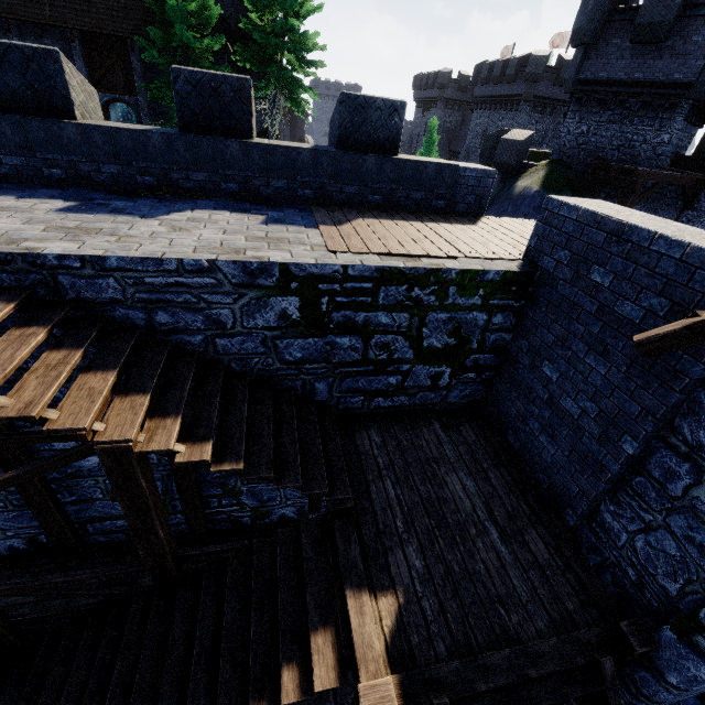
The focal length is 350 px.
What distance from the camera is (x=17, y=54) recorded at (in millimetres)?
5633

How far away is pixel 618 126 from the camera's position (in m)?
17.1

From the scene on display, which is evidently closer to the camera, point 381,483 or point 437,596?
point 437,596

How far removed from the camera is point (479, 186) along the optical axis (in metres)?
8.01

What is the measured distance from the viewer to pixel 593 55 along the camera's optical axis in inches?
658

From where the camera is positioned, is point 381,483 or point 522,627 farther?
point 381,483

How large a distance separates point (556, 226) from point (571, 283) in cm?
90

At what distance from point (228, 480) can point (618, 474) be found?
20.4 ft

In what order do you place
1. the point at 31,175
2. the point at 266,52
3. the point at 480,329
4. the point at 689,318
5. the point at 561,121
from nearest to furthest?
the point at 689,318 → the point at 480,329 → the point at 31,175 → the point at 266,52 → the point at 561,121

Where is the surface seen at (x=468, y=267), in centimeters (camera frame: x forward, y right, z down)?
(526, 173, -127)

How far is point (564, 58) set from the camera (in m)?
30.1

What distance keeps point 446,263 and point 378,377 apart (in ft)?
6.98

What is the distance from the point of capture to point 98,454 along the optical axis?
135 inches

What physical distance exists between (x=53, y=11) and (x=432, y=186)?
85.7ft

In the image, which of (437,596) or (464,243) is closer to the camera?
(437,596)

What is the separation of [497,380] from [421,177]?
461 centimetres

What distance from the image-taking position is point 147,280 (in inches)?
171

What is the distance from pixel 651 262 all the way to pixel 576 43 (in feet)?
67.6

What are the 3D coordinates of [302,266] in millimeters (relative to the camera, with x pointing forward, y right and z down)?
(4633, -659, -1136)

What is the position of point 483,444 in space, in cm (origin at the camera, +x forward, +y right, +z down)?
(620, 230, 162)

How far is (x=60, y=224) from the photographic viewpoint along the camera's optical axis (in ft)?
15.9

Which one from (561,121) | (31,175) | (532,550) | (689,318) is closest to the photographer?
(689,318)

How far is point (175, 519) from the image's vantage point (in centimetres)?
711
